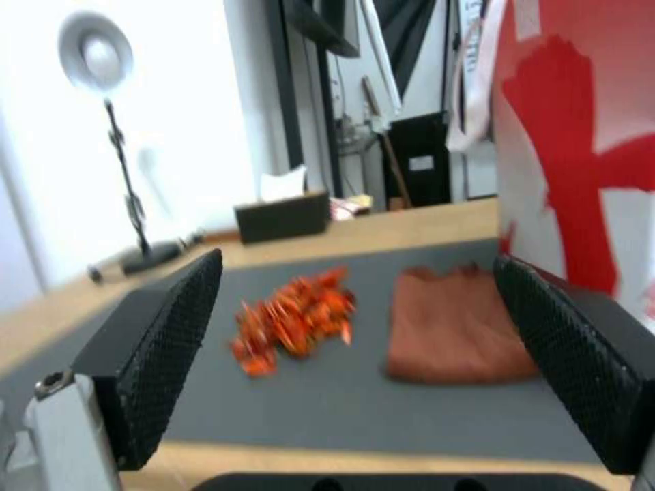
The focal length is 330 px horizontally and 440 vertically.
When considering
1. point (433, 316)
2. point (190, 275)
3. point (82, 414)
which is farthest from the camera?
point (433, 316)

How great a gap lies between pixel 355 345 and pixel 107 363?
35.8 cm

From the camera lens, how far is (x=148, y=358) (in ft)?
0.255

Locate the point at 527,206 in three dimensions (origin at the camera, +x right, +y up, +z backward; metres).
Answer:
(0.215, 0.032, -0.354)

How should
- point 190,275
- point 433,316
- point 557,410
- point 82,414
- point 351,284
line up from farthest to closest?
point 351,284
point 433,316
point 557,410
point 190,275
point 82,414

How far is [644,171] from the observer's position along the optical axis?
21.3 centimetres

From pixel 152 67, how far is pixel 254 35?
12.02 inches

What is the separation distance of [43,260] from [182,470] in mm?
1329

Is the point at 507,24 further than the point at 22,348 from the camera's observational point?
No

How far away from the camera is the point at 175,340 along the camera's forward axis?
0.091 m

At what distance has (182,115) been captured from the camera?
0.981 metres

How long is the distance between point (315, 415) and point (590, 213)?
270 millimetres

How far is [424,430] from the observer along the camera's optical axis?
286 mm

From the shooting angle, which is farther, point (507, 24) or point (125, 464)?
point (507, 24)

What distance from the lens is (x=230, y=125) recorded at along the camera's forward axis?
0.955 m

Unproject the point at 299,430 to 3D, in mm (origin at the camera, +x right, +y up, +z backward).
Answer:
(-26, -130, -313)

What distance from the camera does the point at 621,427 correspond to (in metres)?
0.071

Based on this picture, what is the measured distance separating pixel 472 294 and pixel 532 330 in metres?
0.342

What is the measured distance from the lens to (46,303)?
82.8cm

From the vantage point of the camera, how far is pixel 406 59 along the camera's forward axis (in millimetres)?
1425

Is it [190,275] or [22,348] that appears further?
[22,348]

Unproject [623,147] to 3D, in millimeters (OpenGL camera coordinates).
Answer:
(202, 51, -224)

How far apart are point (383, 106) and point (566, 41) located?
8.889ft
